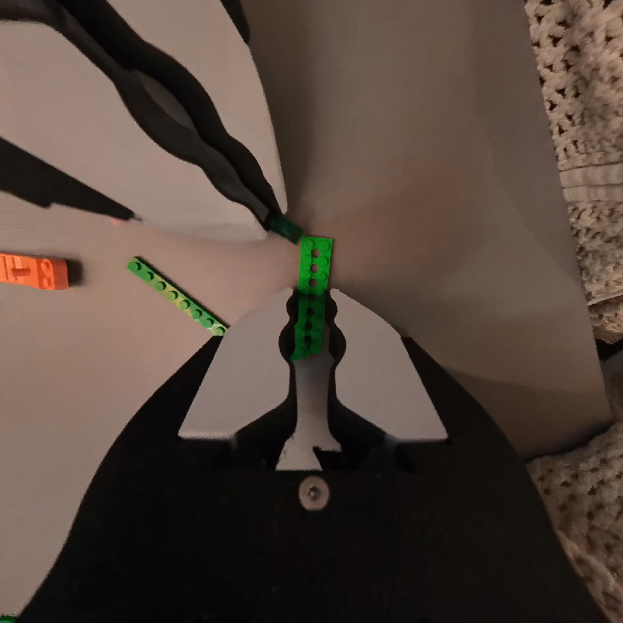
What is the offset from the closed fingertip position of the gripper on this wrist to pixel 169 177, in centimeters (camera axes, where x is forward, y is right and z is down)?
(-6.2, -4.5, -3.3)

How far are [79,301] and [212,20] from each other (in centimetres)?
15.2

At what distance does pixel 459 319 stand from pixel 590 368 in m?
0.087

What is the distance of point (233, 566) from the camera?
0.041 metres

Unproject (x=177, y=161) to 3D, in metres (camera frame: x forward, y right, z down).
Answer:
(0.081, -0.042, -0.047)

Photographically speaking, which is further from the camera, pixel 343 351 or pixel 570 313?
pixel 570 313

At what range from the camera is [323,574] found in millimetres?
40

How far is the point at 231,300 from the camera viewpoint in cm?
15.1

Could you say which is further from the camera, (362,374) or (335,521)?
(362,374)

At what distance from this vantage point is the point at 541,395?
162mm

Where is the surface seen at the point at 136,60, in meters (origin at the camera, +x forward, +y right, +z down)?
(0.072, -0.048, -0.070)

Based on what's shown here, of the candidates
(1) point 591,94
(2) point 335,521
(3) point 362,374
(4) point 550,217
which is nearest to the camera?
(2) point 335,521

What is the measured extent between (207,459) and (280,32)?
178mm

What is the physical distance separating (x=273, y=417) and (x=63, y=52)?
0.098m

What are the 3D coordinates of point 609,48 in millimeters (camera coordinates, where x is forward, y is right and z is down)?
(94, 108, -95)

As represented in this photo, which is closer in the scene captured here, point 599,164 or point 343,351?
point 343,351

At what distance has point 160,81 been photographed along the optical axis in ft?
0.266

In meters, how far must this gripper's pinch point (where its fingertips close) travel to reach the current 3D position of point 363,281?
0.031

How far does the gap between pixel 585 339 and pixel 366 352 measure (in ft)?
0.514

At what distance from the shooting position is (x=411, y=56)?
0.411 feet

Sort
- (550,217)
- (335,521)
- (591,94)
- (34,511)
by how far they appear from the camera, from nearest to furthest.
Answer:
(335,521)
(591,94)
(550,217)
(34,511)

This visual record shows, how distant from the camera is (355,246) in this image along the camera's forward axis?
0.145 metres

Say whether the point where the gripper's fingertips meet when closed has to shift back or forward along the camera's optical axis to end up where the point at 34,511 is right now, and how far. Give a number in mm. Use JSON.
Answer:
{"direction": "forward", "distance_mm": 38}

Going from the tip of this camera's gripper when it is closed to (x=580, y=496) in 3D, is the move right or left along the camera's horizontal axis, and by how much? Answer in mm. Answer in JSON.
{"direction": "right", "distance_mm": 146}

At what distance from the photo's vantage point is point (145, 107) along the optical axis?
0.410 feet

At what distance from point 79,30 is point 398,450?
0.578ft

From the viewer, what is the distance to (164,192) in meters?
0.082
